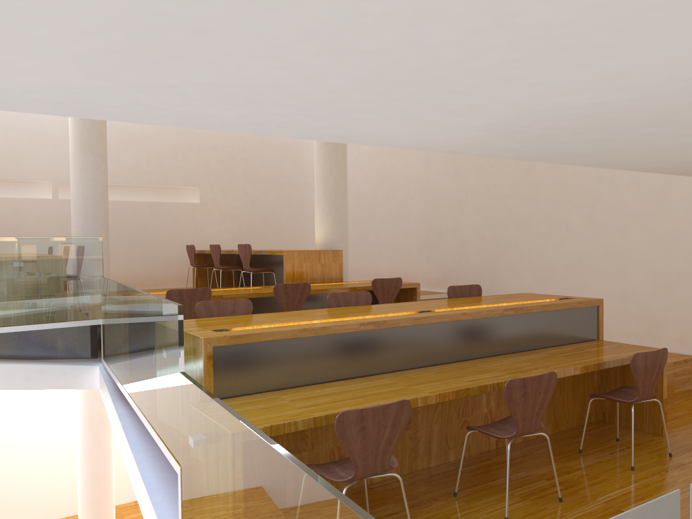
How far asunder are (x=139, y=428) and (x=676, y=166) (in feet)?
12.5

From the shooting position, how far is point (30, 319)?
17.2 feet

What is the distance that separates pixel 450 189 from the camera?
807 cm

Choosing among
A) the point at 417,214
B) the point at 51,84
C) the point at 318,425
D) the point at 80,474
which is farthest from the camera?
the point at 417,214

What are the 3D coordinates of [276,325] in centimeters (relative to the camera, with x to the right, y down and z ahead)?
(-39, 37, 337)

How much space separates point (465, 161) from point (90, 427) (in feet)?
18.8

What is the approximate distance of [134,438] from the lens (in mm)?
4040

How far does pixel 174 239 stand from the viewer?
966cm

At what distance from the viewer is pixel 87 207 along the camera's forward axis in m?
7.19

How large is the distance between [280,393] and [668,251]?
4281 millimetres

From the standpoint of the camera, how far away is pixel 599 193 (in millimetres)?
6198

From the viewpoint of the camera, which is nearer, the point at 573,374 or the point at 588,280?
the point at 573,374

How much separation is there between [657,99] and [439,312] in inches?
122

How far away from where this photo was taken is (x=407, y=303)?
4418mm

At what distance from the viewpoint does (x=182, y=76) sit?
660 mm

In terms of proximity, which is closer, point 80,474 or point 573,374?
point 573,374

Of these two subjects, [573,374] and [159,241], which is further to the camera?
[159,241]

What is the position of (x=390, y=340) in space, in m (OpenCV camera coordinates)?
(0.26, 0.48, 3.53)

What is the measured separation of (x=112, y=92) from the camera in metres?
0.73

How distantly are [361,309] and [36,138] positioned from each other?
265 inches

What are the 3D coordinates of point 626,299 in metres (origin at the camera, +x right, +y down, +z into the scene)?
(2.80, 0.39, 5.97)

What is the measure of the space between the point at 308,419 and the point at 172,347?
810 mm

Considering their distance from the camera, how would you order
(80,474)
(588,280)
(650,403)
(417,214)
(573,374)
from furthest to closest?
1. (417,214)
2. (80,474)
3. (588,280)
4. (650,403)
5. (573,374)
